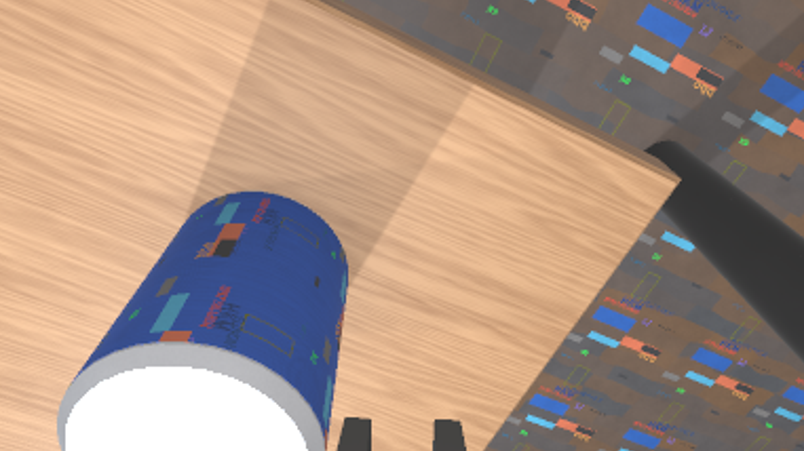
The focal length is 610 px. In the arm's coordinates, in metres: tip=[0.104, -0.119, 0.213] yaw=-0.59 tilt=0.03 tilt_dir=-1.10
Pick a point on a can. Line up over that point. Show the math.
Can: at (216, 374)
Spot straight below the gripper: (398, 193)
Error right in the picture ≈ -0.046 m
Error up in the picture ≈ -0.005 m
Picture right, in the arm's axes = (cos(yaw), sin(yaw)) = (cos(-0.59), sin(-0.59)) = (0.831, -0.556)
Picture up, in the arm's axes = (-sin(yaw), cos(yaw)) = (0.556, 0.831)
Move = error right × picture right + error up × picture up = -0.046 × (0.831, -0.556) + (-0.005) × (0.556, 0.831) = (-0.041, 0.021) m
Goal = tip + move = (0.104, -0.119) + (-0.041, 0.021) = (0.063, -0.098) m
Length of the move = √((-0.041)² + 0.021²) = 0.046 m
Lined up to begin with (within 0.02 m)? 0.046 ≥ 0.02, so no
